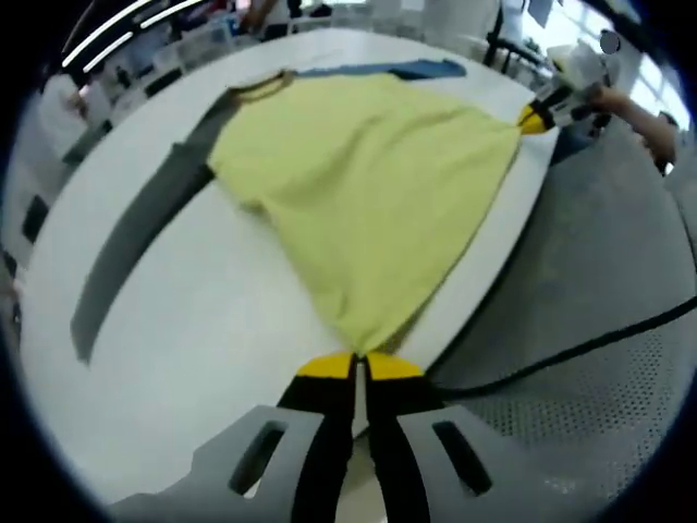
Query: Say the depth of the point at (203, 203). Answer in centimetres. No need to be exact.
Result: The camera is 19 cm from the point at (203, 203).
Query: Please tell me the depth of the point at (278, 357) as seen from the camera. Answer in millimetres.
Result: 137 mm from the camera.
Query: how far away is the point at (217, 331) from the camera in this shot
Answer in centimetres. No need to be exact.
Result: Around 14 cm.
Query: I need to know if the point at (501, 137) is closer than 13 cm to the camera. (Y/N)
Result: N
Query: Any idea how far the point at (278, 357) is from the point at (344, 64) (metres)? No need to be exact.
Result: roughly 0.54 m
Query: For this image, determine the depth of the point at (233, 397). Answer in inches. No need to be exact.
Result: Around 5 in.
